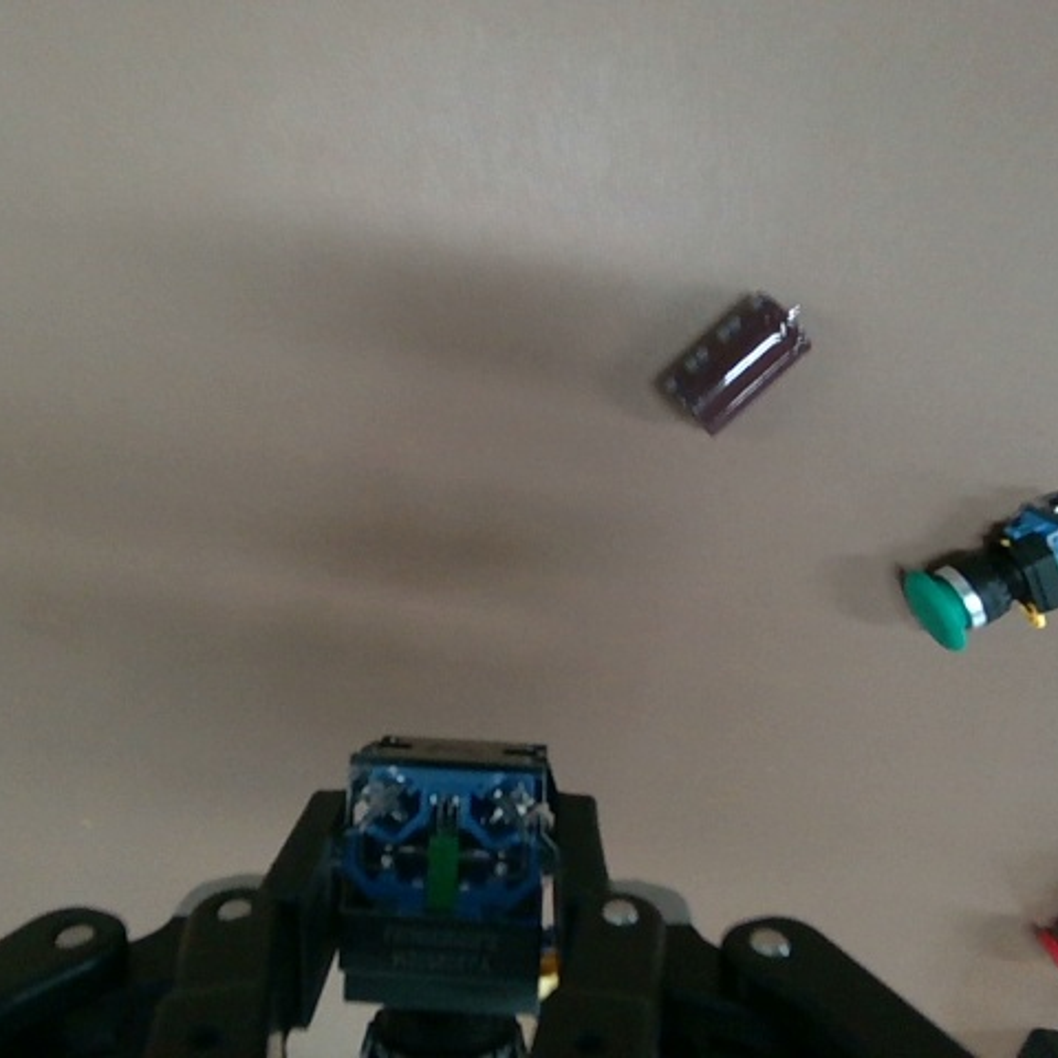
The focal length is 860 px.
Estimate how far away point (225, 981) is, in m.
0.101
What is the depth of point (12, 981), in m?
0.101
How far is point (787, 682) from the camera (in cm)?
39.7
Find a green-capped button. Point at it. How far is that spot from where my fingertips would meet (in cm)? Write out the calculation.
Where the fingertips would meet: pixel (456, 843), depth ≈ 16.4 cm
Green-capped button: pixel (1008, 580), depth ≈ 35.4 cm
Ahead = object depth - fingertip depth = 35.4 - 16.4 = 19.0 cm
Right of the fingertips ≈ 21.8 cm
Down from the fingertips ≈ -4.0 cm
Distance = √(ahead² + right² + down²) = √(19.0² + 21.8² + (-4.0)²) = 29.2 cm
